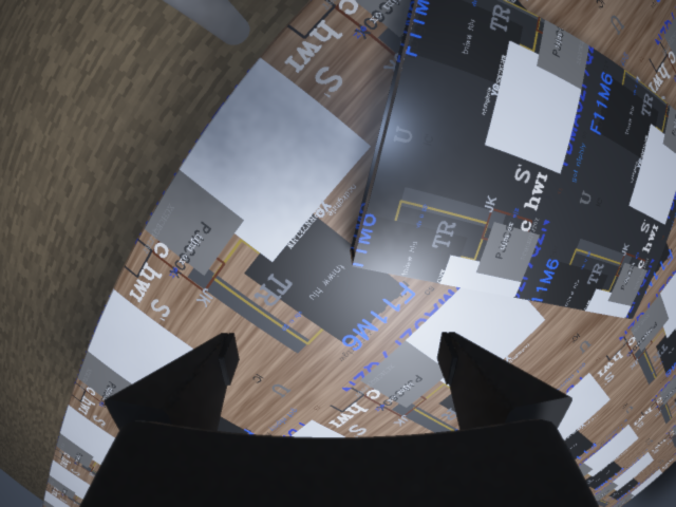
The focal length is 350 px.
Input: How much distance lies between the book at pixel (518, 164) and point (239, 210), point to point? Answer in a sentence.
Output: Measured in 3D, the distance from the book at pixel (518, 164) to point (239, 210) is 6.4 inches.
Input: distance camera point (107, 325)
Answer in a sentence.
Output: Seen from the camera, point (107, 325) lies at a depth of 9.2 inches.
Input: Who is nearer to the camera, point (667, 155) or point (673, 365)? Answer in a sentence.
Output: Measured from the camera, the closer of point (667, 155) and point (673, 365) is point (667, 155).
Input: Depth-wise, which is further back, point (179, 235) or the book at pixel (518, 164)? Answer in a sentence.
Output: Of point (179, 235) and the book at pixel (518, 164), the camera is farther from point (179, 235).
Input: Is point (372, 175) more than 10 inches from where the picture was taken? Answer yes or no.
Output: no
